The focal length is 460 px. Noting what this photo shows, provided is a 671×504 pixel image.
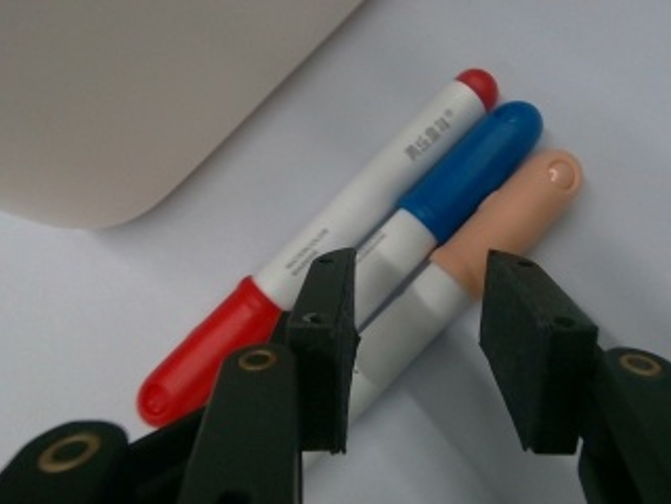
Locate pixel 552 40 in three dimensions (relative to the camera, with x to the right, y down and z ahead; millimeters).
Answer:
(68, -66, 137)

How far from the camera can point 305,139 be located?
5.83 inches

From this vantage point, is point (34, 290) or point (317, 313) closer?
point (317, 313)

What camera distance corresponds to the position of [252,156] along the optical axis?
151 millimetres

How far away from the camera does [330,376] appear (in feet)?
0.237

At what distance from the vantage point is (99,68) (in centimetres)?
10.1

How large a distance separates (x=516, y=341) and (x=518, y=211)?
4.7cm

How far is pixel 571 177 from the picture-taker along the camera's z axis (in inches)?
4.47

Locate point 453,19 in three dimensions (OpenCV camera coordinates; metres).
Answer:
(0.039, -0.077, 0.147)

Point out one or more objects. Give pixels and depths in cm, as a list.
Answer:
- peach marker (512, 215): 11.3 cm
- blue marker (456, 183): 11.9 cm
- red marker (351, 215): 12.4 cm

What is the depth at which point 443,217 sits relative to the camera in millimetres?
118

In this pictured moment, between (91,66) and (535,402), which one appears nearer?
(535,402)

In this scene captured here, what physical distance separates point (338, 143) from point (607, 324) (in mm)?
93

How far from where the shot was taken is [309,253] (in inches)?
4.85

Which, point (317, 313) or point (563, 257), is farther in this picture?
point (563, 257)

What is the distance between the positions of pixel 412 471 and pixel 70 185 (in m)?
0.115

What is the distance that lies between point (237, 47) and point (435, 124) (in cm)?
5.7

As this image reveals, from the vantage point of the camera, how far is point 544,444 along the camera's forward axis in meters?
0.072
